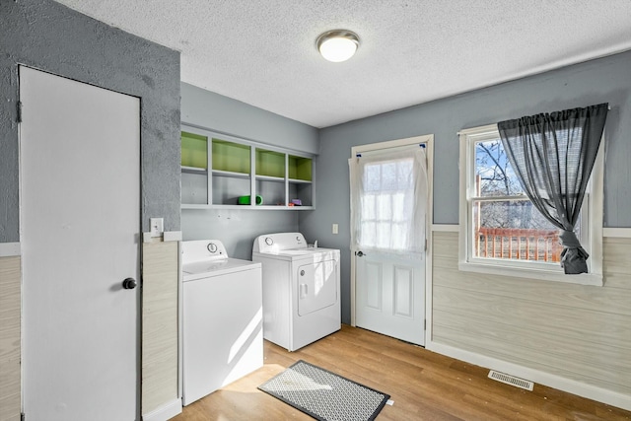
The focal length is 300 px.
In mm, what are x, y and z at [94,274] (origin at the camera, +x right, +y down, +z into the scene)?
(-1244, 360, 1701)

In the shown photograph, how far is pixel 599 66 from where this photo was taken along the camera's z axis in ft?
6.87

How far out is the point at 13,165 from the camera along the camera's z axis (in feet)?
4.71

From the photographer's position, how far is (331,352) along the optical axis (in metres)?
2.86

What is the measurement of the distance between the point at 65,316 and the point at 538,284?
3.13 meters

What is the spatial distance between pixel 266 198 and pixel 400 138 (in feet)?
5.40

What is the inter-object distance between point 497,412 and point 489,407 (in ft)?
0.18

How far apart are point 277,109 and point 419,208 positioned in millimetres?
1760

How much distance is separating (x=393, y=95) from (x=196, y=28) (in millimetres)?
1726

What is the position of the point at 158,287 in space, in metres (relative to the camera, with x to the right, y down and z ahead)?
(-1.01, 0.49, 1.95)

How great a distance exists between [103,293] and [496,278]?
2.84 metres

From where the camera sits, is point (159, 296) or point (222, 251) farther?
point (222, 251)

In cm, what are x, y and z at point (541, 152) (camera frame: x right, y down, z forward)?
(169, -44, 227)

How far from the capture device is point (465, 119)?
270 cm

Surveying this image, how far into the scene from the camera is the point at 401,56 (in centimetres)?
208

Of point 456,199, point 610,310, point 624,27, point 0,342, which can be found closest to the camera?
point 0,342

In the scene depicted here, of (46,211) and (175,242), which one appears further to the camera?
(175,242)

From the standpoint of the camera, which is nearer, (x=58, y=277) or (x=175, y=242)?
(x=58, y=277)

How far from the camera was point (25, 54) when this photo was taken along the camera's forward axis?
1466 mm

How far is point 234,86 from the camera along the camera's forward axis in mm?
2568

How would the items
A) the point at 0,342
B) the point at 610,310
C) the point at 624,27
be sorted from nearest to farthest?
the point at 0,342 < the point at 624,27 < the point at 610,310

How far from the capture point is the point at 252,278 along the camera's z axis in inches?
99.6

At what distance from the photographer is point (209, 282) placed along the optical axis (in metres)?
2.23
